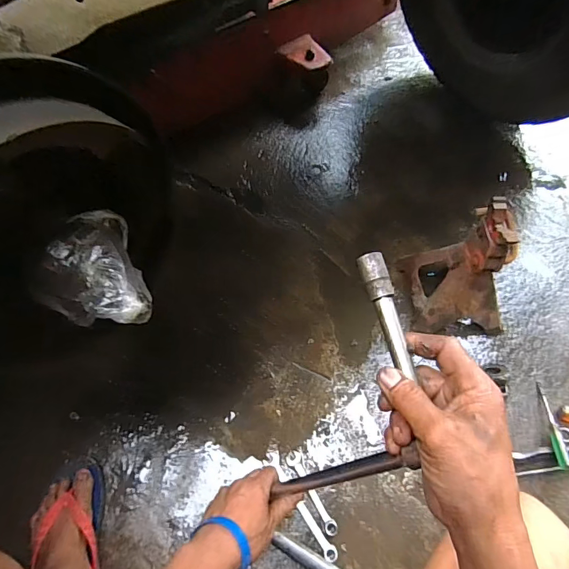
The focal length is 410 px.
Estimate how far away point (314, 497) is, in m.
0.721
